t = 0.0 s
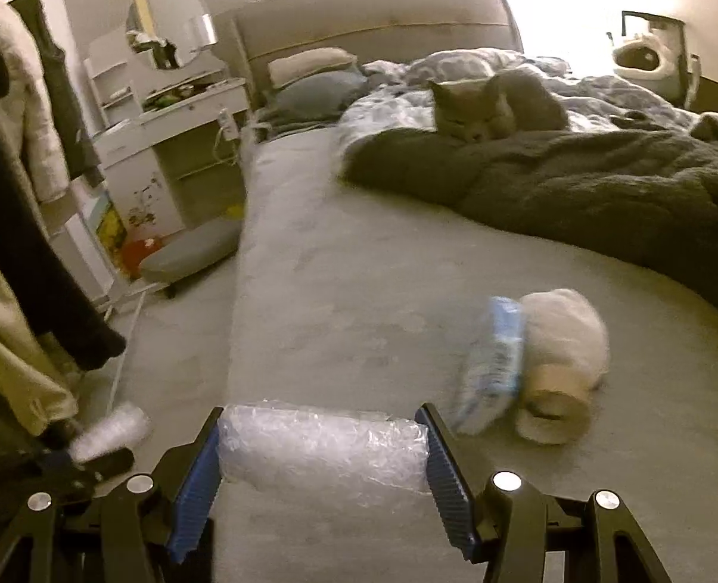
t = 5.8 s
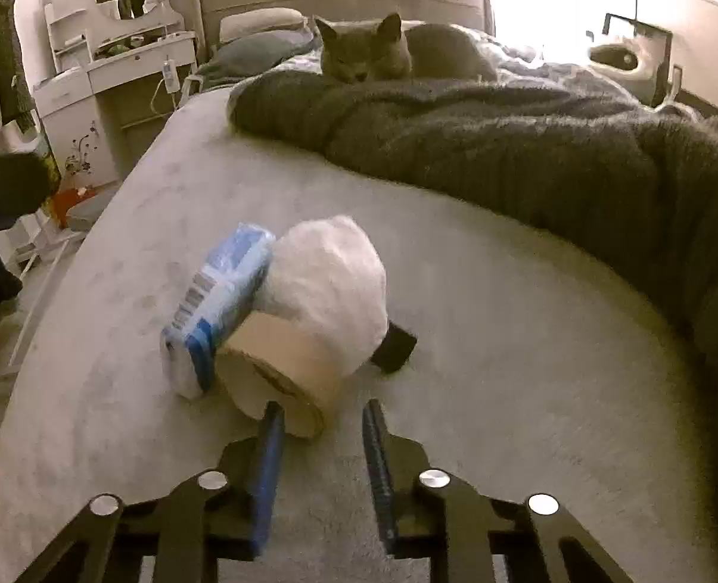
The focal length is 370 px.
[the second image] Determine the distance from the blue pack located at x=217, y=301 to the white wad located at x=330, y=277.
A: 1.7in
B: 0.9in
A
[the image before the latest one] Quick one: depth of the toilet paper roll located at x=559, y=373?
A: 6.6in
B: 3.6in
A
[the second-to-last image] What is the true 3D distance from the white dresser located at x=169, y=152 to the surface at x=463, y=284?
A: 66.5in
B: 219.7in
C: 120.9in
A
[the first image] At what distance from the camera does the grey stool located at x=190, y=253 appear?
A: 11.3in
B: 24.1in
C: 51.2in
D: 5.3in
C
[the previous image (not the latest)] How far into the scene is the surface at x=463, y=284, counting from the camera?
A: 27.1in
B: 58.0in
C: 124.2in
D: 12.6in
D
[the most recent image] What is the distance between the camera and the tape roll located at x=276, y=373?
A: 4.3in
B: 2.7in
A
